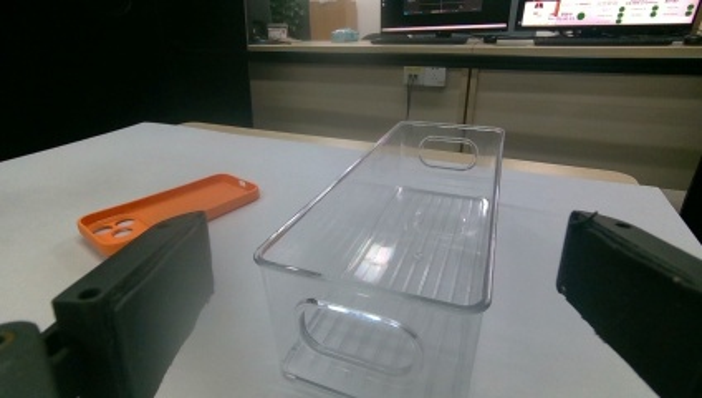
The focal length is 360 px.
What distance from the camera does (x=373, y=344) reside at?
6.49 inches

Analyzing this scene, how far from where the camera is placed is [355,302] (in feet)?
0.474

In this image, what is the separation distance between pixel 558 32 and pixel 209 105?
4.951 ft

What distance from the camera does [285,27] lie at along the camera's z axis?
222.9cm

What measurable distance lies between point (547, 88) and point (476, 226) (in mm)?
1300

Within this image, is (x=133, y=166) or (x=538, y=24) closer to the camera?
(x=133, y=166)

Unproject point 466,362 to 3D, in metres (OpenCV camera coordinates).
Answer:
(0.044, 0.063, 0.138)

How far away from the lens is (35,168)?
477 mm

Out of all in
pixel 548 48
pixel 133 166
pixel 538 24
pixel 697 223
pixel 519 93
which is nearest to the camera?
pixel 133 166

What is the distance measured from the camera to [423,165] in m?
0.378

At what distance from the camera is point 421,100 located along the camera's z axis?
1.543 m

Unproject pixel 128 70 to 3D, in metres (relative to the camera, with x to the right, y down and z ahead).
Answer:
(-0.839, -0.482, 1.350)

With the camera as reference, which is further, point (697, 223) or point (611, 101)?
point (611, 101)

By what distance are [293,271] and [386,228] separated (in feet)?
0.580

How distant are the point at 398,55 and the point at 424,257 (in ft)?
4.505

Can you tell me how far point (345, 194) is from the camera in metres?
0.243

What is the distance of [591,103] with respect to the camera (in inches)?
52.16
